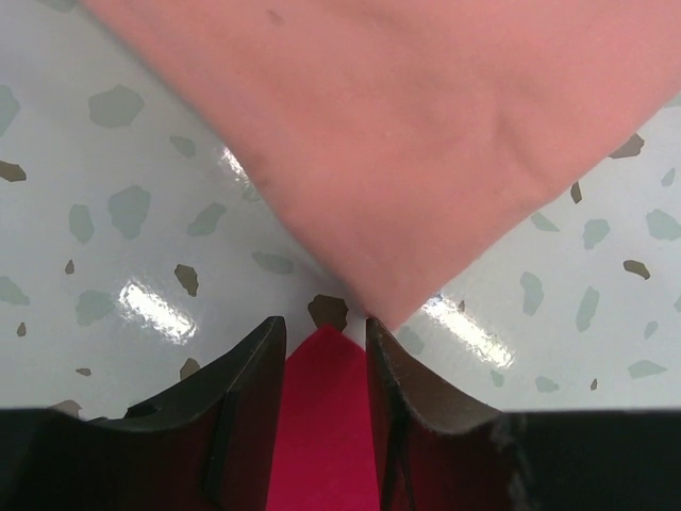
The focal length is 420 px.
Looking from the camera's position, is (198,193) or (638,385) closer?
(198,193)

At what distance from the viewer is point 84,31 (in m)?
0.144

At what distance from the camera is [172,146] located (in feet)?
0.497

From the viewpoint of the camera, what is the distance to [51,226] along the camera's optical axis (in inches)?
5.89

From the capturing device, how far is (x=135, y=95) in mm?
148

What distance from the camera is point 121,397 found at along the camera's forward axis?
158 millimetres

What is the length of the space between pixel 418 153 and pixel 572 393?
12.7 cm

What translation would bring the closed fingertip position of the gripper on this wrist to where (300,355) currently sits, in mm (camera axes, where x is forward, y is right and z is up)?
(16, -10, -13)

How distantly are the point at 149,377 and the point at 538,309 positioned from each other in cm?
16.0

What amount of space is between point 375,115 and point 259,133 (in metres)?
0.039

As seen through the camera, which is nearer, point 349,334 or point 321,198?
point 321,198

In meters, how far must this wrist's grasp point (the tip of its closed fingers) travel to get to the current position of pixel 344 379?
0.031

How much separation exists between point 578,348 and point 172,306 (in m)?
0.169

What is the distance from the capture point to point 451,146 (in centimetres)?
14.1

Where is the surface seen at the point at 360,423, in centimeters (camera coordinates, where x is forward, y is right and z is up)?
(16.9, 0.5, -6.7)

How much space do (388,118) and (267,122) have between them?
0.040 meters

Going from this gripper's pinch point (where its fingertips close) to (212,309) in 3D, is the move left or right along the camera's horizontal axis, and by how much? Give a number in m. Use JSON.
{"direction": "left", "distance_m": 0.044}

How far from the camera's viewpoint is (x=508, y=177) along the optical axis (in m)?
0.144

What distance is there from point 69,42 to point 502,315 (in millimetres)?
193

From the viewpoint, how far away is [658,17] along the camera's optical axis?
5.42 inches

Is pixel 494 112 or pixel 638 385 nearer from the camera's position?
pixel 494 112

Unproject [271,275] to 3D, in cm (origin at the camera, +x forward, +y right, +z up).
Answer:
(16.0, -2.9, -0.6)

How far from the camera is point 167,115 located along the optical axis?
0.150 m

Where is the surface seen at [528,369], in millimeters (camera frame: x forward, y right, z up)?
(177, 78, -48)

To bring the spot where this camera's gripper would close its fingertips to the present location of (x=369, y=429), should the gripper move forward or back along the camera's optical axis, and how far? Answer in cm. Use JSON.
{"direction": "forward", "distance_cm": 2.2}
